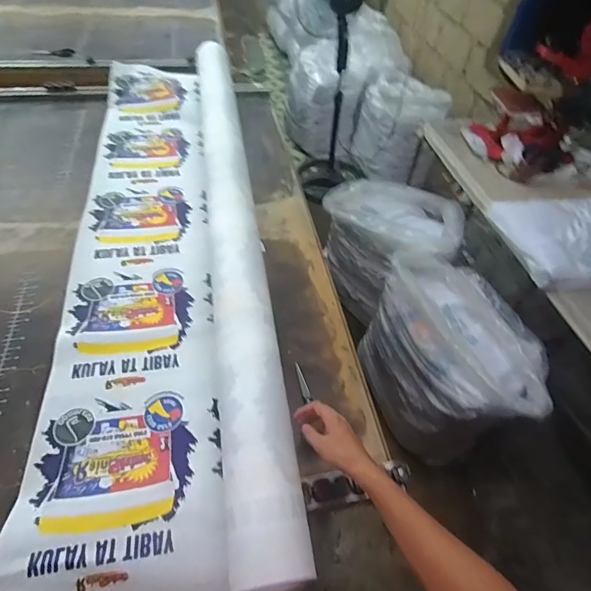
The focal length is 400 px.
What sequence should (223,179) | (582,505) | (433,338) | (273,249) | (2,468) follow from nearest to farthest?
1. (2,468)
2. (223,179)
3. (273,249)
4. (433,338)
5. (582,505)

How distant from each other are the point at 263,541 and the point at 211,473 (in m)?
0.197

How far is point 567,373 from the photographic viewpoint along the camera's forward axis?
187.3 centimetres

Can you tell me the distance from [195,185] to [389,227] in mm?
782

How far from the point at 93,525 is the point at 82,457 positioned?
13.3 cm

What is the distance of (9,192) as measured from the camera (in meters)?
1.217

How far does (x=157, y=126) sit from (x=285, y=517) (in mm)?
1410

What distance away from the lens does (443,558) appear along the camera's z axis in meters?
0.510

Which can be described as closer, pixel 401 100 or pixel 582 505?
pixel 582 505

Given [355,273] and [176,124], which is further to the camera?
[355,273]

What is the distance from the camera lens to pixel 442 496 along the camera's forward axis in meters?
1.511

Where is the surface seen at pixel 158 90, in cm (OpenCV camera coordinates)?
(-56.6, -84.5, 166.4)

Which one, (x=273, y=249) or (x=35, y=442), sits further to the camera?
(x=273, y=249)

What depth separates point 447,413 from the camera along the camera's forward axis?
1238 millimetres

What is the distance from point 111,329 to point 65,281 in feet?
0.674

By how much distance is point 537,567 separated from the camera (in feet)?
4.518

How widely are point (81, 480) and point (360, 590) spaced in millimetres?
1085

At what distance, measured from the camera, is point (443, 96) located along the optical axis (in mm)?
2471

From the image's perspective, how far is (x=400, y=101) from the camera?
2.331 m

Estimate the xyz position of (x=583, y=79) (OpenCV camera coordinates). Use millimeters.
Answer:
(1117, -840, 1568)

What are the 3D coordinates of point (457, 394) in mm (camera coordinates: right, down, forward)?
(492, 302, 1227)

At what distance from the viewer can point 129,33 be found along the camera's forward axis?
2182 millimetres

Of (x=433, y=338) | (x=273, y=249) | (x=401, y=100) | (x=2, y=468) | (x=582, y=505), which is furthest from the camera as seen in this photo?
(x=401, y=100)
